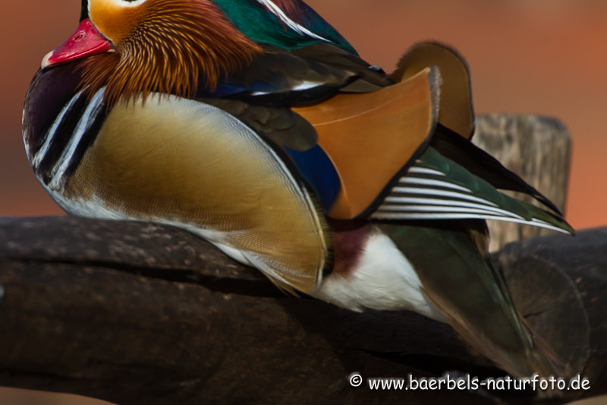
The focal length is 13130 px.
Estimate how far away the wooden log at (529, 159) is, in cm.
586.9
